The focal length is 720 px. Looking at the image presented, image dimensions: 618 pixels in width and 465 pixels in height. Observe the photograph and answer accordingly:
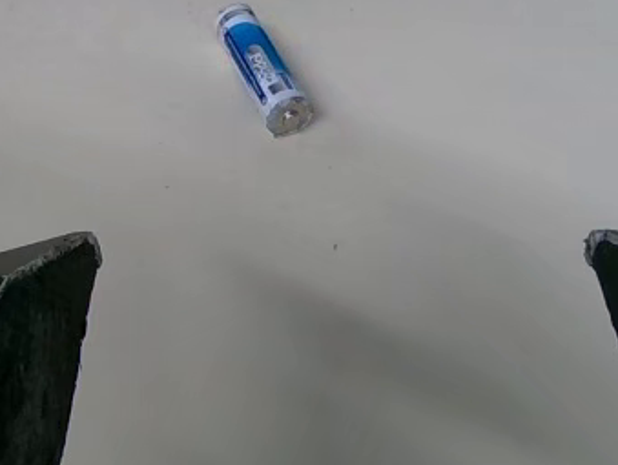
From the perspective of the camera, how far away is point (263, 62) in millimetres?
205

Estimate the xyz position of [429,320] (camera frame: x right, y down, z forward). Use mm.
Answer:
(26, 19, 160)

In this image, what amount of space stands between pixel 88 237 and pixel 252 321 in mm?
70

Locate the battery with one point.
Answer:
[263,70]

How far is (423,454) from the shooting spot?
0.14 m

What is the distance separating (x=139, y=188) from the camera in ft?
0.63

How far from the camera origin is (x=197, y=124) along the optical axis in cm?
20.7

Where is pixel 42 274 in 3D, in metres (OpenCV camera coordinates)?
(-0.030, 0.005, 0.079)

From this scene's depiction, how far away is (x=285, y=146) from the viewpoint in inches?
7.95

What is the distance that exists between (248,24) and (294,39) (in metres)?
0.02

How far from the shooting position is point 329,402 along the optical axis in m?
0.15

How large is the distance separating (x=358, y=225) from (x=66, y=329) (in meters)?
0.10

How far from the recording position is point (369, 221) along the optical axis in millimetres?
184

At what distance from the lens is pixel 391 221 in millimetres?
183
